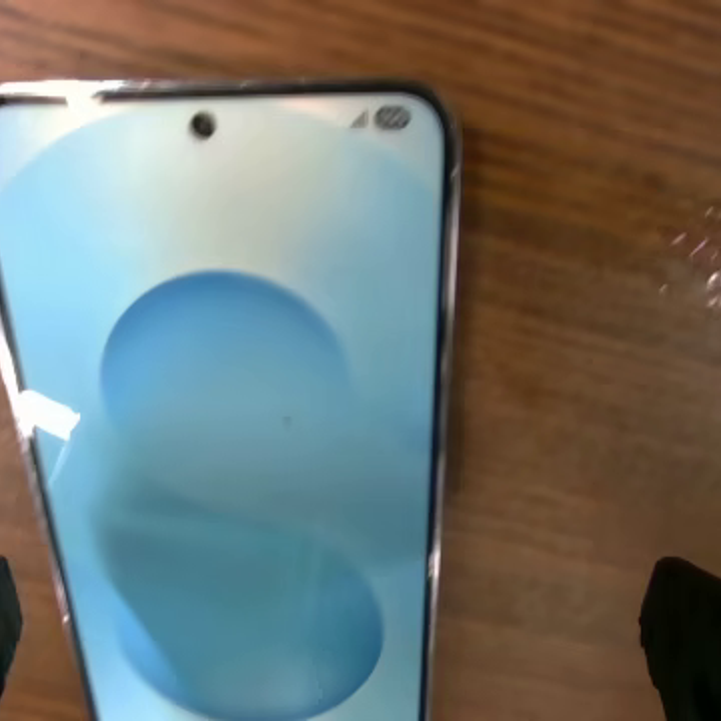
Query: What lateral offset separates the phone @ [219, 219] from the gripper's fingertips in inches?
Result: Approximately 0.6in left.
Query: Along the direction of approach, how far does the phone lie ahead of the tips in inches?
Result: 0.9in along the approach axis.
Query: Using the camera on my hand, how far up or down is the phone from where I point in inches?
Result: Approximately 1.9in up.
